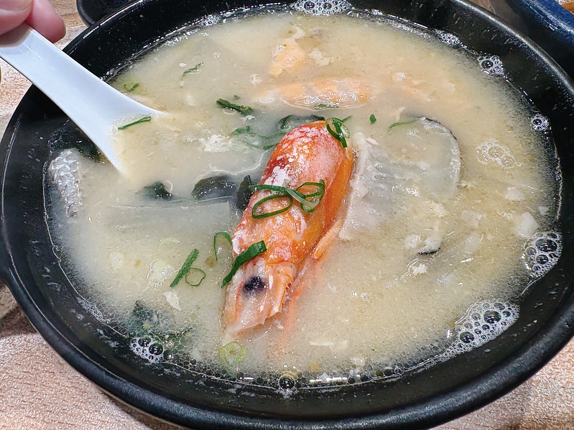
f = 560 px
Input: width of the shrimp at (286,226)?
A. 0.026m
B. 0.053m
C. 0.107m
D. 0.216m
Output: A. 0.026m
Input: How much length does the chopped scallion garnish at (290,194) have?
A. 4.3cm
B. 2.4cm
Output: B. 2.4cm
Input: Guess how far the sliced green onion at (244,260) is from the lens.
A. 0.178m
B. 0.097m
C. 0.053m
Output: A. 0.178m
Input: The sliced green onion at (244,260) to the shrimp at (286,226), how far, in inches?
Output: 0.7in
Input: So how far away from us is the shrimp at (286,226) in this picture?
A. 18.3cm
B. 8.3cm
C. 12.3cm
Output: A. 18.3cm
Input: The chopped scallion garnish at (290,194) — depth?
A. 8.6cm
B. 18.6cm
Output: B. 18.6cm
